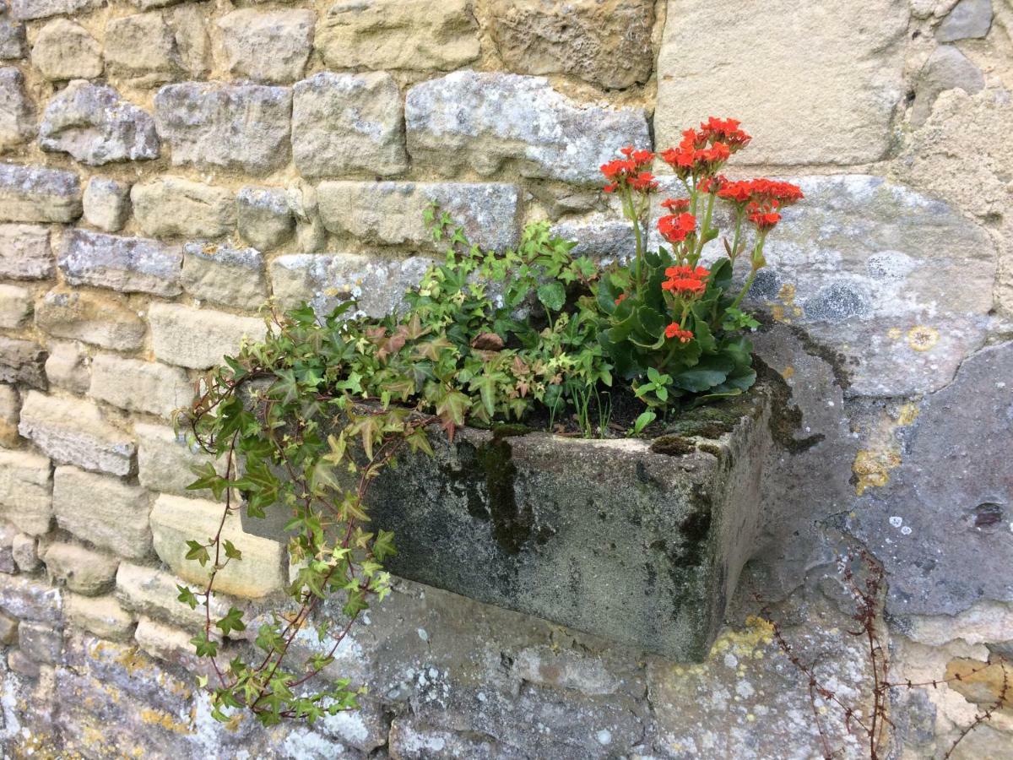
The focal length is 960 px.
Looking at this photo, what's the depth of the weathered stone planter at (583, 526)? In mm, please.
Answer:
838
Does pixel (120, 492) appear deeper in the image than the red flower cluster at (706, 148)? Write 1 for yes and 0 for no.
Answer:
1
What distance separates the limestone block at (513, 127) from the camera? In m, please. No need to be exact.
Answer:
1.03
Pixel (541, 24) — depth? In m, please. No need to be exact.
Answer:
1.00
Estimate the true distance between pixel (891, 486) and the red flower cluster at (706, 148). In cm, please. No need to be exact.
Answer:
37
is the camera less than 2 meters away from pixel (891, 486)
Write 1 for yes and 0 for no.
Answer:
1
